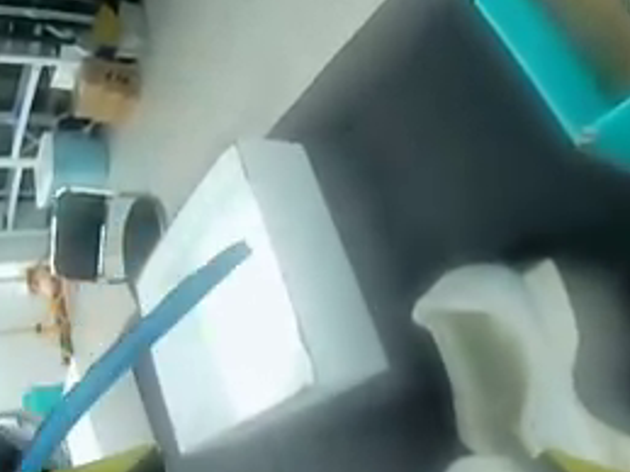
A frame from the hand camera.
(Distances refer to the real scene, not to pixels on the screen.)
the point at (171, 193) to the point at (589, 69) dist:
258.4 cm
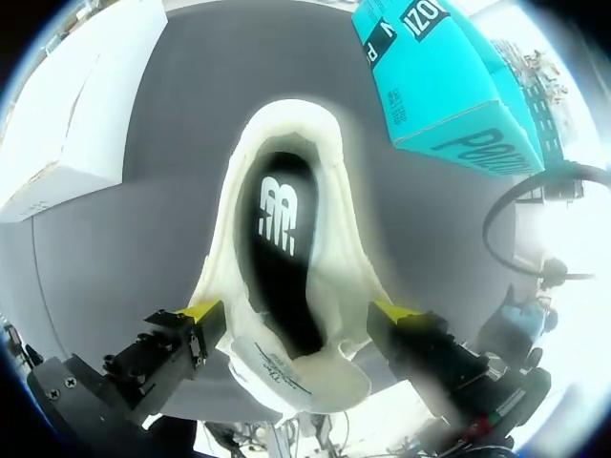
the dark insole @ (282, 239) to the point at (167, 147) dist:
15.3 cm
